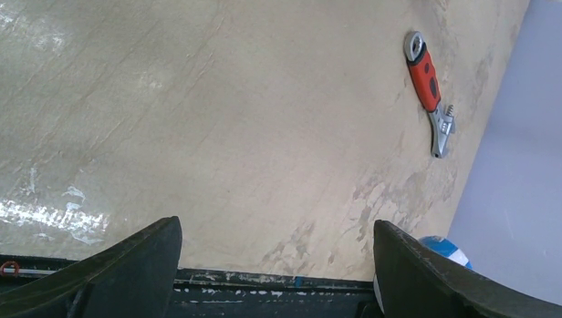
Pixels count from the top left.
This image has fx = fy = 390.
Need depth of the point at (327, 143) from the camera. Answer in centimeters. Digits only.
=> 38.9
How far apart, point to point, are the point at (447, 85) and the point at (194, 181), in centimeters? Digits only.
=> 46.0
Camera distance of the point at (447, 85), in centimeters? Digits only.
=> 58.9
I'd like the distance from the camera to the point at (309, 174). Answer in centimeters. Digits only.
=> 38.0
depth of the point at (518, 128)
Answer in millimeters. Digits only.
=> 837
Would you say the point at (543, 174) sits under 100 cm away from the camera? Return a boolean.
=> True
